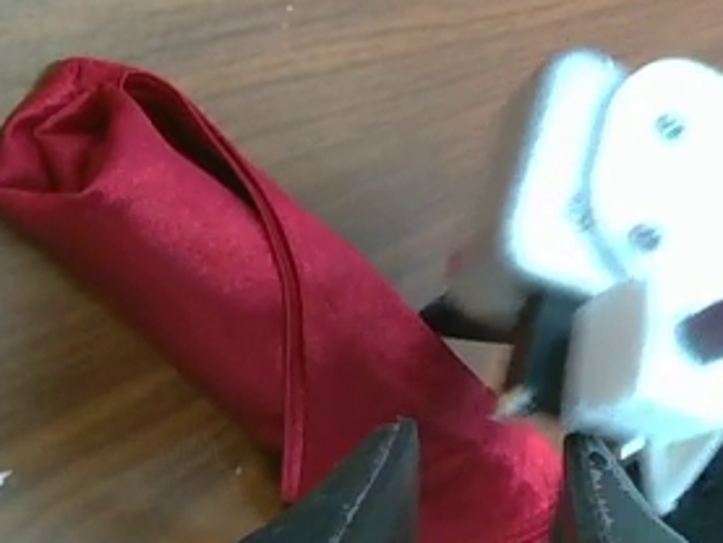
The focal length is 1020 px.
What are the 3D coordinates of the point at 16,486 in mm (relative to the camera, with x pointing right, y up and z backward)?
(-78, -50, -251)

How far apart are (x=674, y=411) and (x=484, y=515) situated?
18.4 centimetres

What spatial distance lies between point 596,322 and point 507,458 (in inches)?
7.00

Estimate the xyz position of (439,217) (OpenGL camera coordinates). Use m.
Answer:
(0.027, 0.018, -0.343)

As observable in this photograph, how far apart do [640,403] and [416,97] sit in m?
0.208

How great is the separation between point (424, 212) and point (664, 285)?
0.198 m

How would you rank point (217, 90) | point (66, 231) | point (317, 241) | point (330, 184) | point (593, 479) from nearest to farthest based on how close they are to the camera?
point (593, 479) → point (66, 231) → point (317, 241) → point (217, 90) → point (330, 184)

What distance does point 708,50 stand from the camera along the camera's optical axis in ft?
1.517

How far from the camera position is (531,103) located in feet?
0.505

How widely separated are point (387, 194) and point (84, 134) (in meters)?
0.109

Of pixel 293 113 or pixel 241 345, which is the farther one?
pixel 293 113

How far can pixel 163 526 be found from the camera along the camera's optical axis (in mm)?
278

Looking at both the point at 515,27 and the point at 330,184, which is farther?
the point at 515,27

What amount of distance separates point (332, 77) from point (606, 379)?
0.613 ft

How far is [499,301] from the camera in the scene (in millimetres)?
148

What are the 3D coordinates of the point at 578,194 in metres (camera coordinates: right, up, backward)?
(0.032, 0.011, -0.146)

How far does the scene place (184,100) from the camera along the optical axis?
25.2 cm

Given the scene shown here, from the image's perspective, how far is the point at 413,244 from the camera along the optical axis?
33.4cm

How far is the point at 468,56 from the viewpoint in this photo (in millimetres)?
347

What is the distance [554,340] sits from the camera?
0.475 feet

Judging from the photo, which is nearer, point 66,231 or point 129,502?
point 66,231

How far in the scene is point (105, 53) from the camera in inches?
10.19

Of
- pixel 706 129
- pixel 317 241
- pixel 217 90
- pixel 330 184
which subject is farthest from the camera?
pixel 330 184
